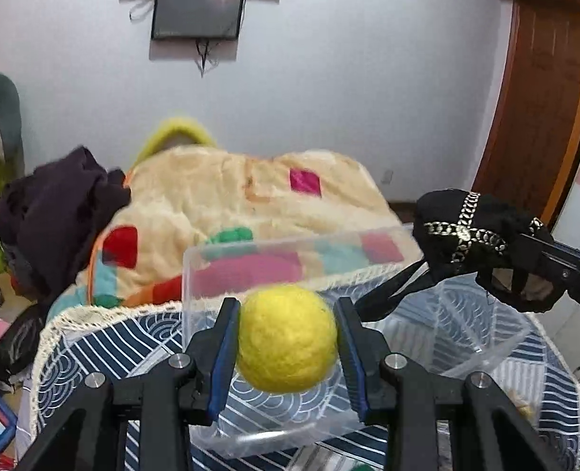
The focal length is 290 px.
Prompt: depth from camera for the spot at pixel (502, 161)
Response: about 1.696 m

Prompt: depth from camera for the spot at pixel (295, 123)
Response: about 1.462 m

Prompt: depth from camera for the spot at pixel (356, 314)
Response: about 0.104 m

